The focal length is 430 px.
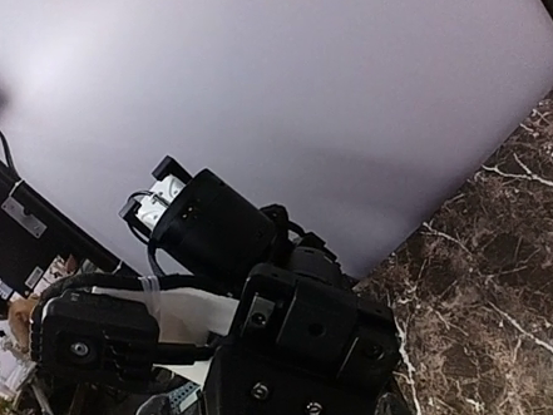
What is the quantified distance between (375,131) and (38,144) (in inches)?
24.56

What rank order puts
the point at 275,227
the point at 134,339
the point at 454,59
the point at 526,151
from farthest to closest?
1. the point at 454,59
2. the point at 526,151
3. the point at 275,227
4. the point at 134,339

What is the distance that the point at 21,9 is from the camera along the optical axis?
60.4 centimetres

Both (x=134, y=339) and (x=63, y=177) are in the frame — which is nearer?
(x=134, y=339)

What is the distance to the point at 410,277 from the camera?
0.73 meters

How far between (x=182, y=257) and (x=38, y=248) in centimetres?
77.0

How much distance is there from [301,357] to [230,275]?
0.289 feet

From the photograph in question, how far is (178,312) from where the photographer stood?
0.605 feet

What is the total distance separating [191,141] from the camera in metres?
0.73

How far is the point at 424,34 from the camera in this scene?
2.350ft

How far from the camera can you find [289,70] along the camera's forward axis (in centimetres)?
71.2

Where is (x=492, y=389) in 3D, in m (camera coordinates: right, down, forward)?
(0.272, 0.230, 0.463)

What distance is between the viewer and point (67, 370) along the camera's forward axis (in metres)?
0.16

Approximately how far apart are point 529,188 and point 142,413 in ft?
2.34

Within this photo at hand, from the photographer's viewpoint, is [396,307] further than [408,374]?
Yes

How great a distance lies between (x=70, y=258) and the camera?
0.89 metres

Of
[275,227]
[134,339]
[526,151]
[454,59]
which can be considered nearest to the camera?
[134,339]

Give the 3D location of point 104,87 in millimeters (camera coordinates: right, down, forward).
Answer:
(-296, -207, 681)

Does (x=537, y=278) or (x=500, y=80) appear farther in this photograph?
(x=500, y=80)

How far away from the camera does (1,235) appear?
80.2cm

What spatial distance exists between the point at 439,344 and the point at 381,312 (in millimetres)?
485

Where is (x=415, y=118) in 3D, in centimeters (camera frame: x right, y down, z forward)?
(26.2, -16.6, 76.8)

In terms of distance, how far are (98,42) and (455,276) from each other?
27.89 inches
